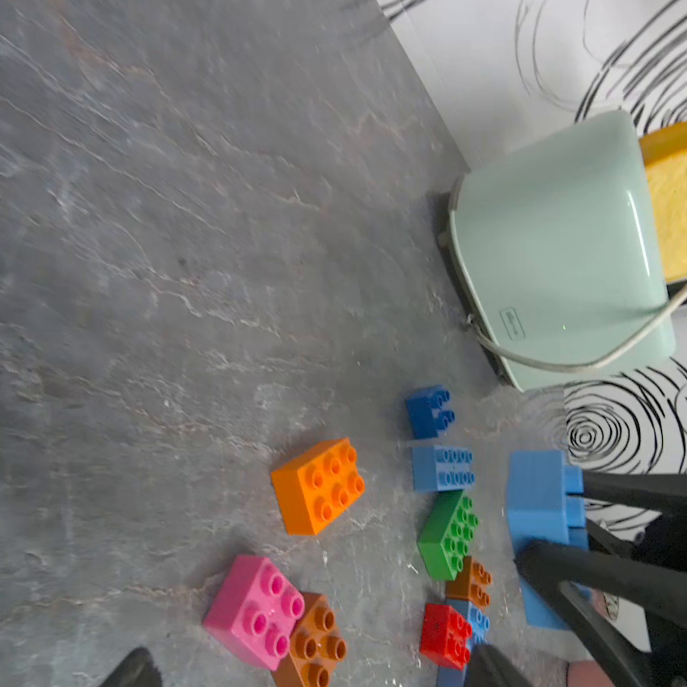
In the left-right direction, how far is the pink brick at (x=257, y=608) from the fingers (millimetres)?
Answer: Left: 21 mm.
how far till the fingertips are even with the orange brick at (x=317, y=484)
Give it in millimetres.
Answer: Around 125 mm.
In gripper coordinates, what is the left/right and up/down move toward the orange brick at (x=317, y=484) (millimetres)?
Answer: Right: 4 mm, down: 52 mm.
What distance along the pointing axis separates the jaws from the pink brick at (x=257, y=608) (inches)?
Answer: Around 2.8 in.
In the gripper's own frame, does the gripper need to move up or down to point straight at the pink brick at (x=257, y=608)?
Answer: Down.
